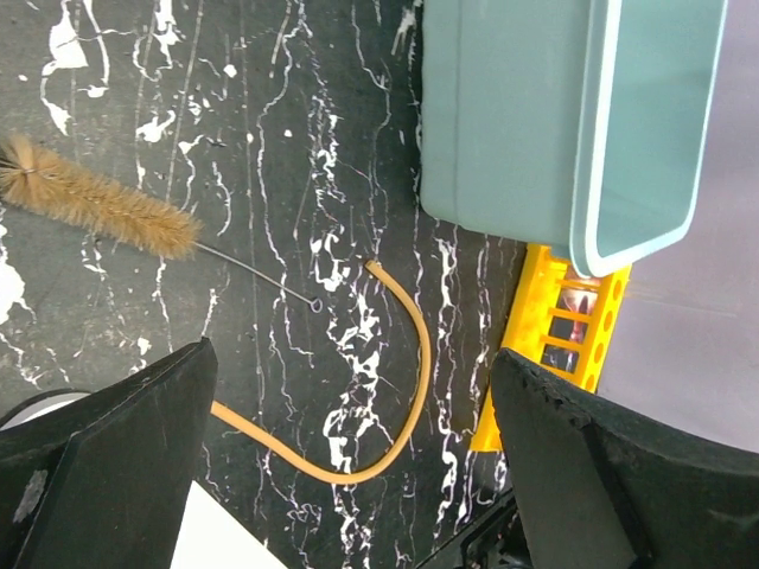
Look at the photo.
For a grab at the centre of this view, which way would the grab be too far relative to the brush located at x=36, y=180, right or left?
Answer:
Right
Seen from the camera, would moving leftward make the gripper's sideways miss of the brush located at x=36, y=180 worse?
Answer:
No
